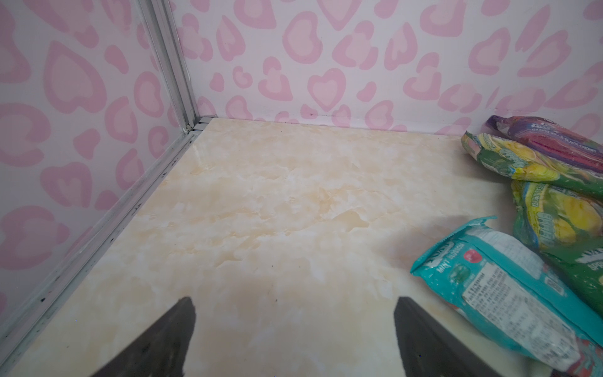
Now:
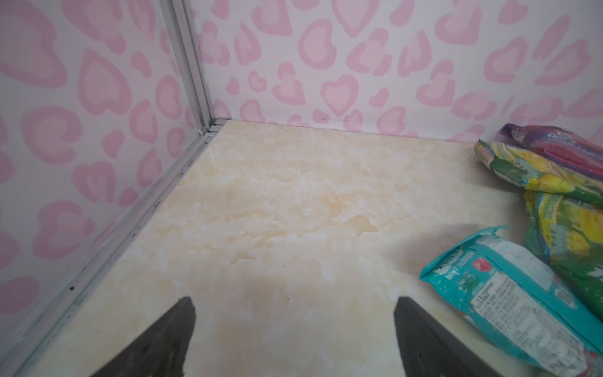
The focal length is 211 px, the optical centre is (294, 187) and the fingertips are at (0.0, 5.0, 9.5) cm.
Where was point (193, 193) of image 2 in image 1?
[175, 193]
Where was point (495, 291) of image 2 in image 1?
[486, 282]
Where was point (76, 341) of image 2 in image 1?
[46, 357]
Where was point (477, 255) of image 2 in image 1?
[467, 246]
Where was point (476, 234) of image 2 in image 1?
[466, 225]
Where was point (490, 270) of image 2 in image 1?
[480, 261]
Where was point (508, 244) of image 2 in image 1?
[497, 234]
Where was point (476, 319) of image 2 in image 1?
[468, 312]
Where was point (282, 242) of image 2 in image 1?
[269, 241]
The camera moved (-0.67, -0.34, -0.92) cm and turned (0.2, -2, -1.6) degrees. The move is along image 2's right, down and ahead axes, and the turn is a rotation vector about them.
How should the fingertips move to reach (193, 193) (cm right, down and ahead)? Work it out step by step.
Same point in image 1: (175, 193)
Lens distortion: small
Corrected for the turn = (175, 193) rotated by (-0.2, 2, 1.6) degrees = (184, 190)
Shift in x = 184 - 193 = -9 px, too small to triangulate
Depth by eye ≈ 30.2 cm
Right of the camera ≈ -14.5 cm
Down from the camera ≈ 0.7 cm
From the fingertips = (right, down, depth) - fingertips = (-14.5, 0.7, 30.2) - (0.0, 5.0, 9.5) = (-14.5, -4.3, 20.7) cm
Is that point where the fingertips would close? no
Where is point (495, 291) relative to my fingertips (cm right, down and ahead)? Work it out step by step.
Same point in image 1: (486, 282)
Lens distortion: small
Corrected for the turn = (486, 282) rotated by (-0.2, 2, 1.6) degrees = (497, 292)
Shift in x = 497 - 495 = 2 px, too small to triangulate
Depth by eye ≈ 17.1 cm
Right of the camera ≈ 16.3 cm
Down from the camera ≈ 7.8 cm
From the fingertips = (right, down, depth) - fingertips = (16.3, 7.8, 17.1) - (0.0, 5.0, 9.5) = (16.3, 2.8, 7.6) cm
Is that point where the fingertips would close? no
